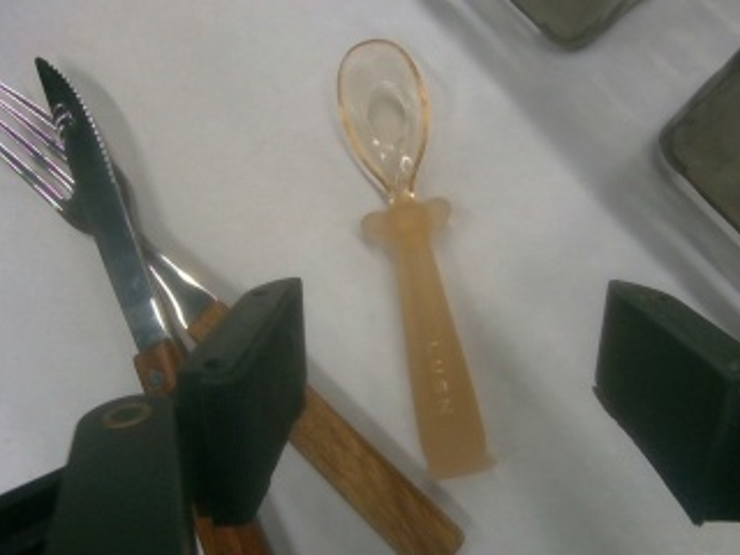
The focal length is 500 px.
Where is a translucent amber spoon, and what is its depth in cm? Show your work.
Pixel: (380, 86)
Edge pixels: (370, 40), (459, 475)
Span in the image = sqrt((459 - 370)^2 + (475 - 40)^2) = 444 px
Real span: about 14.2 cm
Depth = focal length * real span / span in the image = 500 * 14.2 / 444 = 16.0 cm
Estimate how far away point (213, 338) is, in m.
0.08
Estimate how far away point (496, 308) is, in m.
0.15
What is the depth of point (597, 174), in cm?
16.0
